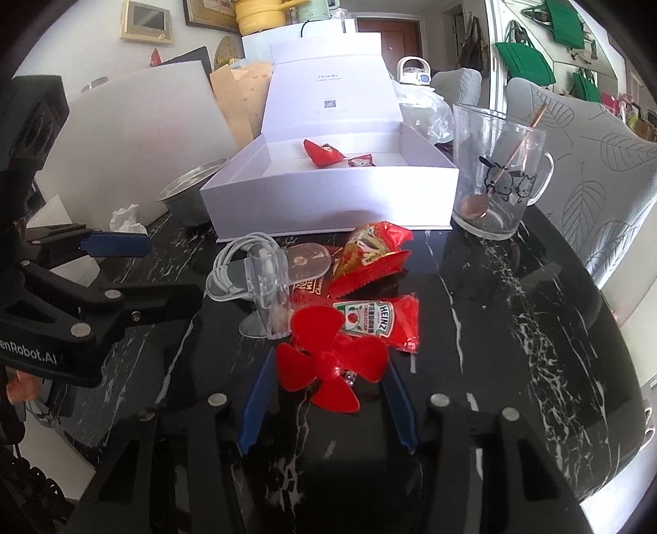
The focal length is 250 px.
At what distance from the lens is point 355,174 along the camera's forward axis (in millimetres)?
179

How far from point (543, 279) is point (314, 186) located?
0.207 m

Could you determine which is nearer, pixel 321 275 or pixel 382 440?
pixel 382 440

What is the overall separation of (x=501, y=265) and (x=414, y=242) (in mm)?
78

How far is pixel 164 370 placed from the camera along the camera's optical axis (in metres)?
0.138

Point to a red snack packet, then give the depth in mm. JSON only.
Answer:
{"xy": [372, 251], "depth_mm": 147}

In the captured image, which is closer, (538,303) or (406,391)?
(406,391)

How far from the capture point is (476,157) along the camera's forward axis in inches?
5.83

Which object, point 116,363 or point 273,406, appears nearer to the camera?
point 273,406

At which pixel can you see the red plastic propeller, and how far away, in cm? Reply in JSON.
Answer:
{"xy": [329, 362], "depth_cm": 10.7}

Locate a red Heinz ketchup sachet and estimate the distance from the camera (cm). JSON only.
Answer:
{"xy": [378, 325], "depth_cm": 13.7}

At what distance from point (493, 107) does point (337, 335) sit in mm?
2179

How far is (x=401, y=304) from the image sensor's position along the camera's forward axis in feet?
0.456

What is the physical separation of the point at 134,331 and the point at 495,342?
26.7 cm

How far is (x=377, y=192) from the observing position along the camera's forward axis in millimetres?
189

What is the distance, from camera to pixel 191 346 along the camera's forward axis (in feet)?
0.495

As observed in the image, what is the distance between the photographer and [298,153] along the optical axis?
0.366m

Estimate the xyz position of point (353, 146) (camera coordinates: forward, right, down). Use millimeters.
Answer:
(354, 42, -217)

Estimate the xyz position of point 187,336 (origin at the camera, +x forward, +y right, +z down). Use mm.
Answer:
(157, -98, 37)

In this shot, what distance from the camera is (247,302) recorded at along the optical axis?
0.174 meters

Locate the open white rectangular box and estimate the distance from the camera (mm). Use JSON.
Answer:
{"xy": [329, 201], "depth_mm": 198}

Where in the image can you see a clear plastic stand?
(269, 290)

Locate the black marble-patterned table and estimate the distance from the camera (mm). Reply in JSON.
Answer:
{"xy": [513, 312], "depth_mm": 138}
